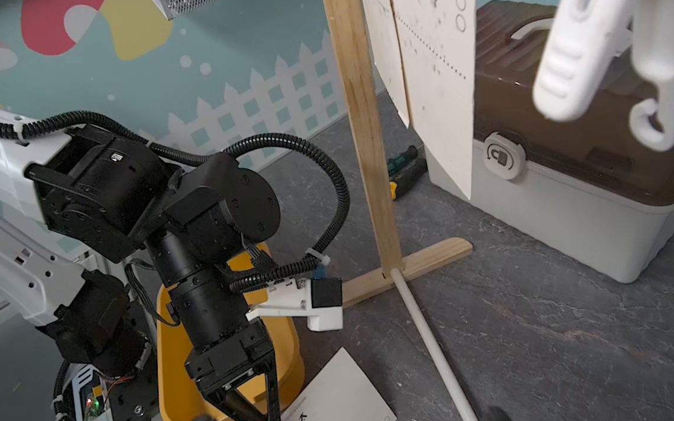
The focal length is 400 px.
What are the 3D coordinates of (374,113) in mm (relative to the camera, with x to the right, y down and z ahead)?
(36, -86, 379)

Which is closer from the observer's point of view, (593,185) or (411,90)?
(411,90)

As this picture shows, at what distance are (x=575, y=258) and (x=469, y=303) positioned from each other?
0.460ft

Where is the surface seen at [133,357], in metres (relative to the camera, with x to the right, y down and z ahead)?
(-0.272, 0.184, 0.533)

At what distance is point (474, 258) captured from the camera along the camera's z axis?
54.5cm

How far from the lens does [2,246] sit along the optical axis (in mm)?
413

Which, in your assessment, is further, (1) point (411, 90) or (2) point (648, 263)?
(2) point (648, 263)

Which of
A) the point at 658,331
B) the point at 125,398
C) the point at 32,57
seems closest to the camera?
the point at 658,331

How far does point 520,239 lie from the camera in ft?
1.793

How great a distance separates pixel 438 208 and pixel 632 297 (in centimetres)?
26.8

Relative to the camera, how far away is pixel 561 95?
3.53 inches

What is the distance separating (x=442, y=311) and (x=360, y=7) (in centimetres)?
34.7

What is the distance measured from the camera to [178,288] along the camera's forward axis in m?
0.330

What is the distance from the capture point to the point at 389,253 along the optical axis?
51.4cm

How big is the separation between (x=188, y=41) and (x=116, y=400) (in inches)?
21.58

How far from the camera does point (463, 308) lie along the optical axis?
498 mm

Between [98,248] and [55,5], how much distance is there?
47.2 centimetres

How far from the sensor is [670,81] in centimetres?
9.3

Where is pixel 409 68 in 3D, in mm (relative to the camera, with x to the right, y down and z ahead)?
(42, -76, 231)

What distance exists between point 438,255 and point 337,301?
8.74 inches

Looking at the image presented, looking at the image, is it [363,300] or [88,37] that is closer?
[363,300]

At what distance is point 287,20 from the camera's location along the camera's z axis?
807 mm

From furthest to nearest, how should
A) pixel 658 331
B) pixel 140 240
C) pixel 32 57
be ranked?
pixel 32 57 > pixel 658 331 > pixel 140 240
